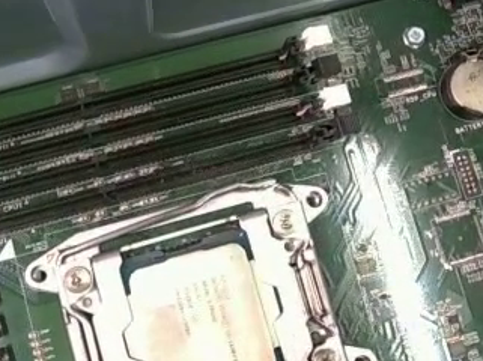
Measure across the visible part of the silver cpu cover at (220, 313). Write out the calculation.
True span ≈ 8.2 cm
Endpoints: (75, 355), (323, 284)
Span in the image = √((323 − 75)² + (355 − 284)²) = 258 px
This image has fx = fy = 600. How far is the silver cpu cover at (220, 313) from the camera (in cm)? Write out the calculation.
Depth = focal length × true span / span in the image = 600 × 8.2 / 258 = 19.1 cm
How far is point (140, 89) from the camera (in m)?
0.203
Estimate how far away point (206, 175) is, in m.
0.200
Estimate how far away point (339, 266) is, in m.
0.200
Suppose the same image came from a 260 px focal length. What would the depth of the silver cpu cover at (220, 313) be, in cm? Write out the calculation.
Depth = focal length × true span / span in the image = 260 × 8.2 / 258 = 8.3 cm
